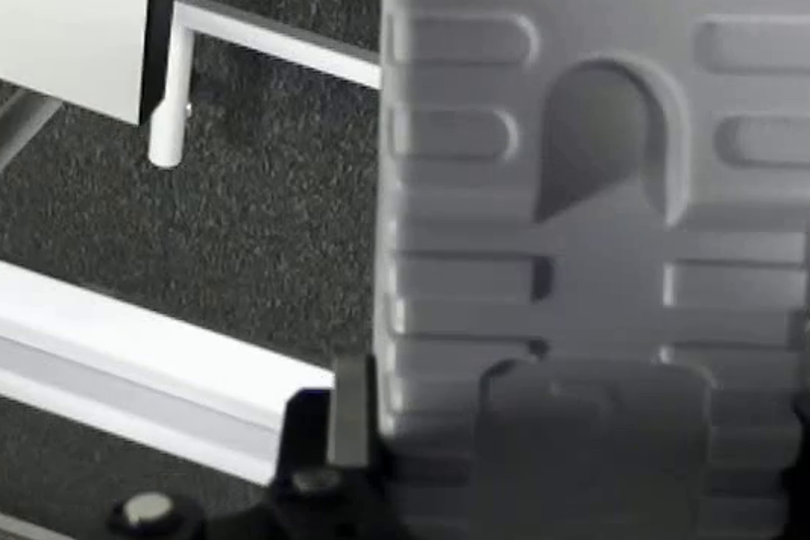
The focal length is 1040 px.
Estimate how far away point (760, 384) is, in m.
0.138
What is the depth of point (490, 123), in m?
0.131
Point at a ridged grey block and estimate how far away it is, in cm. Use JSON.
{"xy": [610, 90], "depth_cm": 13.2}
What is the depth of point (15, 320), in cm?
63.0
